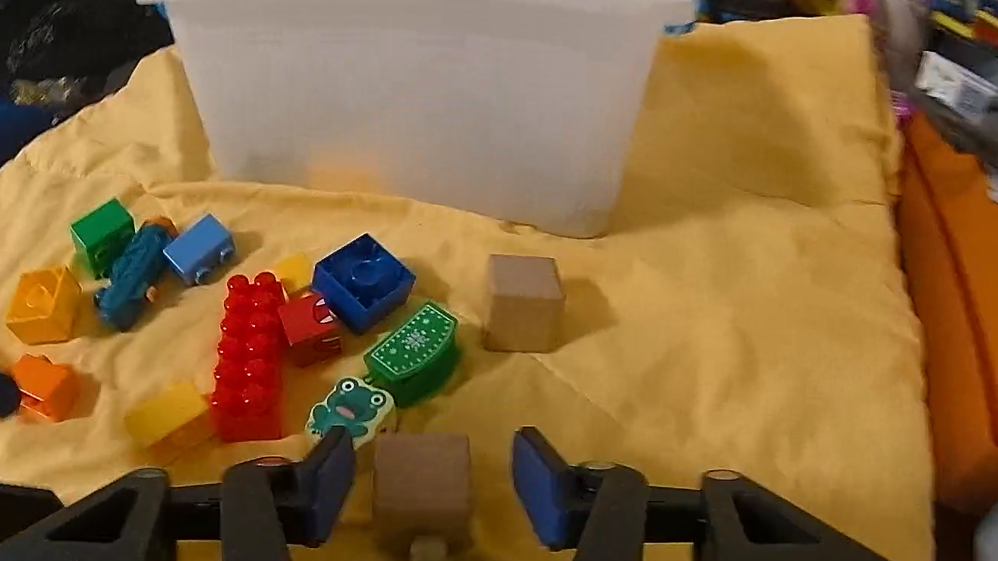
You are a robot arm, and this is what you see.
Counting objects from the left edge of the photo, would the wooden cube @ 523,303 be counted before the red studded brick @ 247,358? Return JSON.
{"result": "no"}

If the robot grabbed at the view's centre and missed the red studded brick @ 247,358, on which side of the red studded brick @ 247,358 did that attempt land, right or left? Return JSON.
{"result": "right"}

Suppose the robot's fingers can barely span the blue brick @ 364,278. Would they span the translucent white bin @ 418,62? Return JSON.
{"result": "no"}

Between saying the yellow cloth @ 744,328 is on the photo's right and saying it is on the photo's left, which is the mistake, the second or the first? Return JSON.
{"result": "the second"}

